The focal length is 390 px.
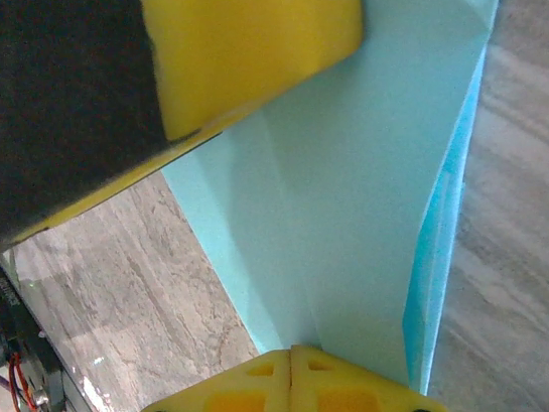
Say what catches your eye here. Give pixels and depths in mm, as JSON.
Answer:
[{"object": "paper plane", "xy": [366, 209], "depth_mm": 69}]

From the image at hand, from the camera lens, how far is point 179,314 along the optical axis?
13.3cm

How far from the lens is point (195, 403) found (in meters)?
0.066

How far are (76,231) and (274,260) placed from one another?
0.138 metres

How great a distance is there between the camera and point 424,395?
0.066m

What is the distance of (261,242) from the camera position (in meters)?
0.092

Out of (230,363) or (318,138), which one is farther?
(230,363)

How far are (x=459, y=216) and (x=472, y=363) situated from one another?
0.025 meters

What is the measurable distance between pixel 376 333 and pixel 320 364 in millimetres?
14

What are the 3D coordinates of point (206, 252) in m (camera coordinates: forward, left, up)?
(0.111, 0.019, -0.013)

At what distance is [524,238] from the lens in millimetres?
54

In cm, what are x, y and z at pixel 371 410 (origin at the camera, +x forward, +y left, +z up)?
(6.7, -1.7, -3.6)

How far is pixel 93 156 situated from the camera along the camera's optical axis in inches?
1.59

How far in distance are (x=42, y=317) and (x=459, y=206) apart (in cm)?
30.6

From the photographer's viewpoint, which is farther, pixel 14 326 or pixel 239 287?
pixel 14 326

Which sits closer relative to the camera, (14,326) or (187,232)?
(187,232)

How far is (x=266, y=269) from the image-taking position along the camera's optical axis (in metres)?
0.093

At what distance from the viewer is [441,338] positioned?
0.066 metres
